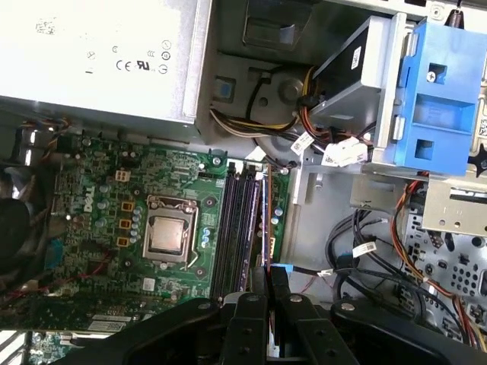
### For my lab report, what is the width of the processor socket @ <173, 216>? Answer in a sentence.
For the processor socket @ <173, 216>, the width is 5 centimetres.

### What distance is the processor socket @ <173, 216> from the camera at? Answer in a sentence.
The processor socket @ <173, 216> has a depth from the camera of 31 centimetres.

